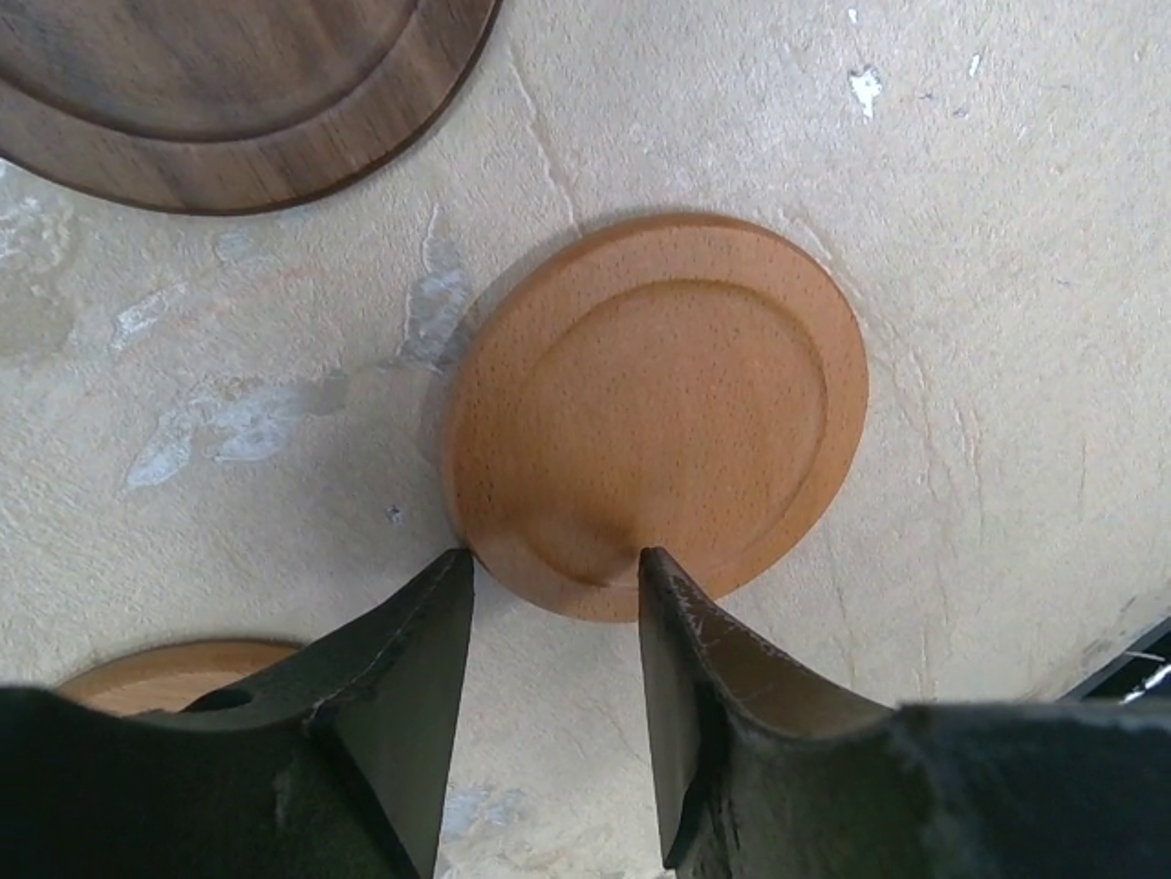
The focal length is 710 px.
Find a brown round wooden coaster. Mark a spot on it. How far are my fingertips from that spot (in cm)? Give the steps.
Where the fingertips would meet: pixel (555, 565), depth ≈ 14.8 cm
Brown round wooden coaster: pixel (661, 392), depth ≈ 13.9 cm
Forward = object depth − fingertip depth = 13.9 − 14.8 = -0.9 cm
Right of the fingertips ≈ 2.1 cm
Down from the fingertips ≈ -3.5 cm
Straight-line distance = √(forward² + right² + down²) = √((-0.9)² + 2.1² + (-3.5)²) = 4.2 cm
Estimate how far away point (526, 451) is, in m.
0.137
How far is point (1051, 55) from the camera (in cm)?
13.4
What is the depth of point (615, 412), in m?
0.138
